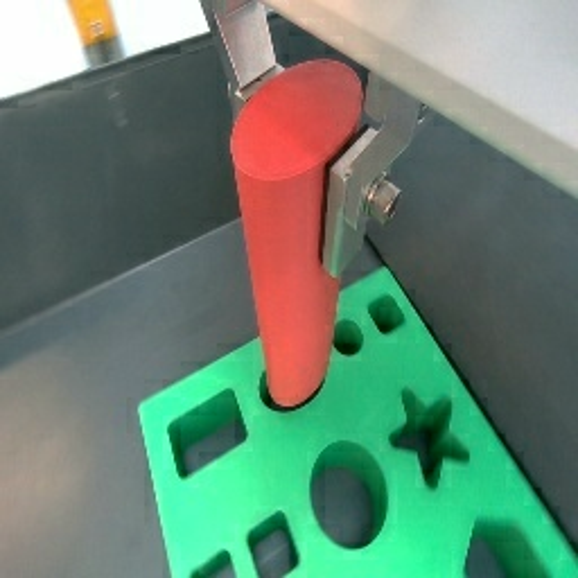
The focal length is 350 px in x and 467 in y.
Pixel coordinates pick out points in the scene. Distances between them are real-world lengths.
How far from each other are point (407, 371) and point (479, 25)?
0.241 meters

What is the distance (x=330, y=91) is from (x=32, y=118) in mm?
291

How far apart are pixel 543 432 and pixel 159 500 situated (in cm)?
29.7

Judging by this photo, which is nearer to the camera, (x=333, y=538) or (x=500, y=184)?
(x=333, y=538)

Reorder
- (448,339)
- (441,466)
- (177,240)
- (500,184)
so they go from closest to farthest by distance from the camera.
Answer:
(441,466) → (500,184) → (448,339) → (177,240)

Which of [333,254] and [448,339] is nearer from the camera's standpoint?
[333,254]

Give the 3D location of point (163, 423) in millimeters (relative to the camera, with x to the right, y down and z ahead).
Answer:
(-88, 75, 261)

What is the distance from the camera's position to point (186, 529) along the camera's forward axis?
22.9cm

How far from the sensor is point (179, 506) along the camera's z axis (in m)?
0.235

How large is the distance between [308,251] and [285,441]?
15.9cm

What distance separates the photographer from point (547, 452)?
277 mm

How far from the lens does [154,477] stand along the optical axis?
24.3 centimetres

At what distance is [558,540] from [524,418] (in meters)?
0.079

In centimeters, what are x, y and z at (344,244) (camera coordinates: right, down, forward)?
(2.1, -1.1, 12.1)

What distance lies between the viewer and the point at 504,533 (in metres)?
0.240

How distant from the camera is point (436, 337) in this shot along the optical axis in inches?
13.58

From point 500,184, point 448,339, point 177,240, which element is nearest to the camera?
point 500,184

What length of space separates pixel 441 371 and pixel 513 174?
0.147 meters

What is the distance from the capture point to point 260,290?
14.7 cm

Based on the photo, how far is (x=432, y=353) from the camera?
0.944 feet

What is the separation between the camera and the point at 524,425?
0.289 metres

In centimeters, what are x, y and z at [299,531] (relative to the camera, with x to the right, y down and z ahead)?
(1.1, 11.9, 22.8)

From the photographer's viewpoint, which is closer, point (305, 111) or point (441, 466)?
point (305, 111)
